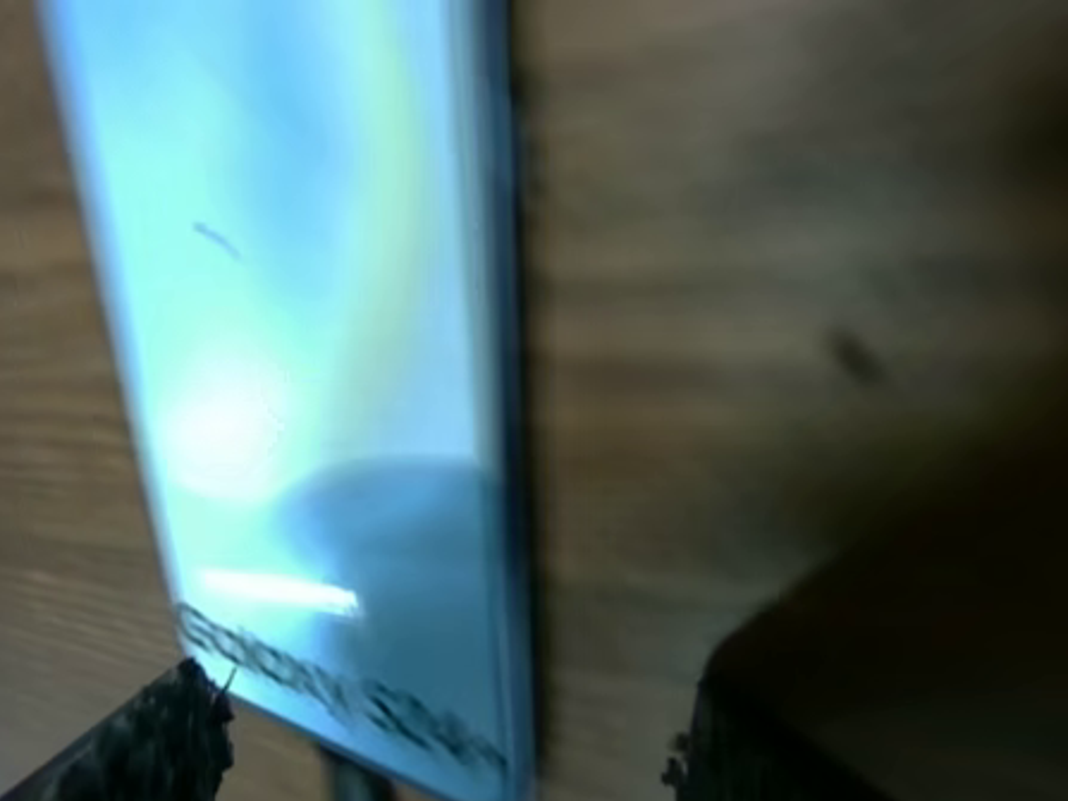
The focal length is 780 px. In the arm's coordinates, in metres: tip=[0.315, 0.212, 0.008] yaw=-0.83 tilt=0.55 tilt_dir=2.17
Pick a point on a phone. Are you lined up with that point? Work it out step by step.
Phone: pixel (290, 127)
Where the gripper would land: (509, 663)
Gap right in the picture ~ -0.031 m
Gap up in the picture ~ 0.067 m
Picture right, in the arm's axes = (cos(yaw), sin(yaw)) = (cos(-0.83), sin(-0.83)) = (0.675, -0.738)
Picture up, in the arm's axes = (-sin(yaw), cos(yaw)) = (0.738, 0.675)
Move = gap right * picture right + gap up * picture up = -0.031 * (0.675, -0.738) + 0.067 * (0.738, 0.675) = (0.029, 0.068) m
Goal = tip + move = (0.315, 0.212) + (0.029, 0.068) = (0.344, 0.280) m
Length of the move = sqrt(0.029**2 + 0.068**2) = 0.074 m
Lined up (within 0.02 m)? 0.074 >= 0.02, so no
